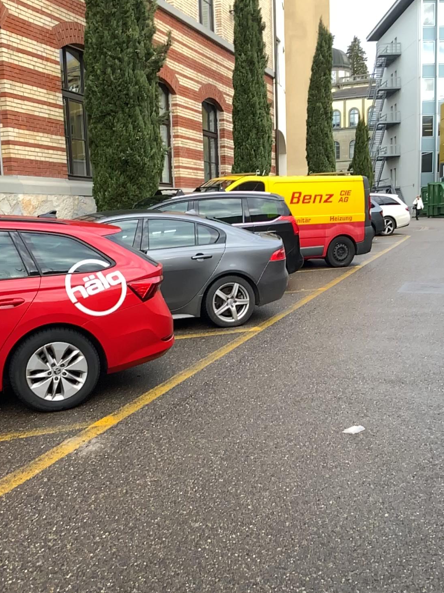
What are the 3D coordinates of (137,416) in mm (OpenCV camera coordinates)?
(-603, 855, 4566)

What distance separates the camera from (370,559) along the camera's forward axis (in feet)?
8.98

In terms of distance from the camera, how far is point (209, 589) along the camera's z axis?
8.41 feet

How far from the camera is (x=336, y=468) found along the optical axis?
367cm

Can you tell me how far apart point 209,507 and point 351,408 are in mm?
1716

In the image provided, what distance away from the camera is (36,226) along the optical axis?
16.0ft

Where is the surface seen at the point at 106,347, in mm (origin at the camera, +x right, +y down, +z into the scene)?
(-873, 386, 4894)

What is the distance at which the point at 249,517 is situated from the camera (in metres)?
3.14

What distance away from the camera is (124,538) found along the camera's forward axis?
9.74 ft

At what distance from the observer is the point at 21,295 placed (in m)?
4.60

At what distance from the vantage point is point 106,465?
149 inches

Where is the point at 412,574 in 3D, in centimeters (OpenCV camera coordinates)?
(78, 114, 262)

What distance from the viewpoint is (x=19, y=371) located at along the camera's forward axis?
4611mm
